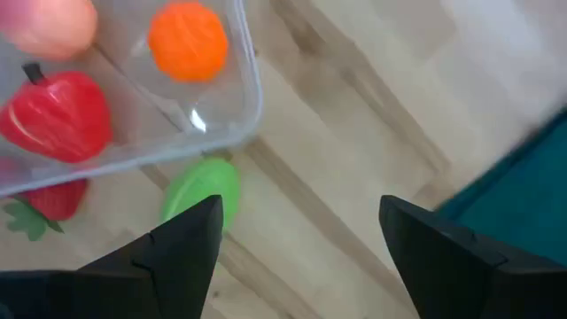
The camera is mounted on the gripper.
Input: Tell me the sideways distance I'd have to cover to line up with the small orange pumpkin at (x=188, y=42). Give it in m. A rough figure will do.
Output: left: 0.07 m
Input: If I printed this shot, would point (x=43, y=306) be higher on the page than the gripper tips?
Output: no
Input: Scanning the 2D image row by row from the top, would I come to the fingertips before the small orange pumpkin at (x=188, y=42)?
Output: no
